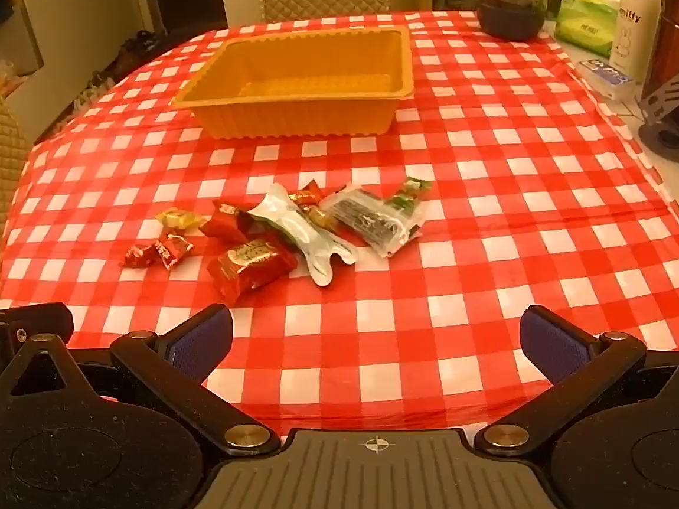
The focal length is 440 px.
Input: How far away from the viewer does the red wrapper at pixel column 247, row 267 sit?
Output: Roughly 333 mm from the viewpoint.
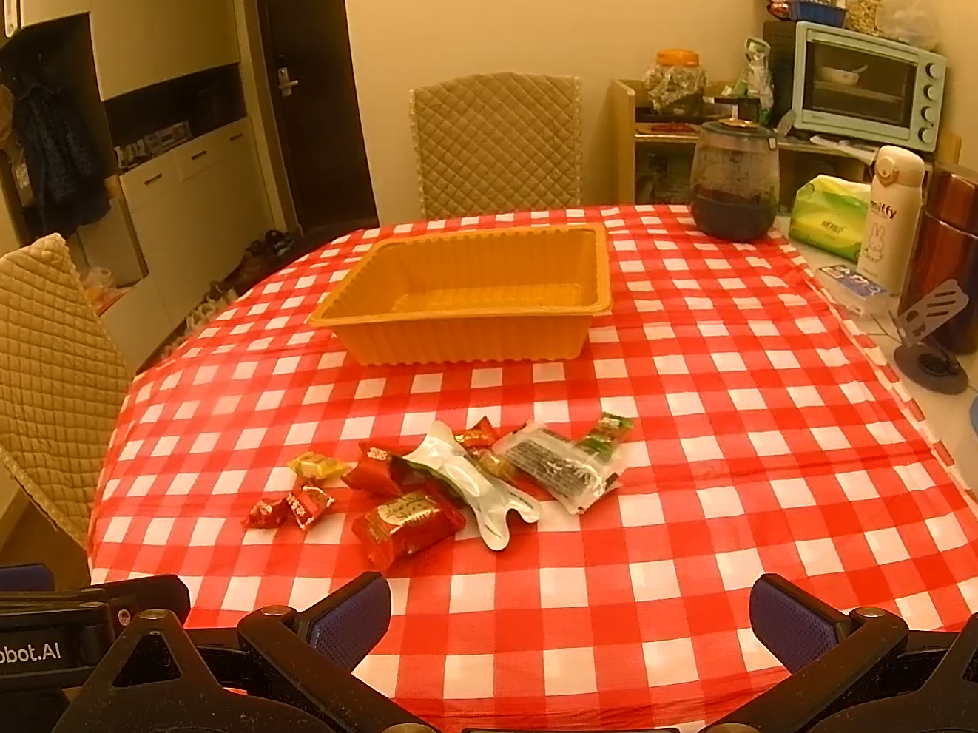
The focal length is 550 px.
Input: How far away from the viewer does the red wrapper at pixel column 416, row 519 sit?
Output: Roughly 338 mm from the viewpoint.
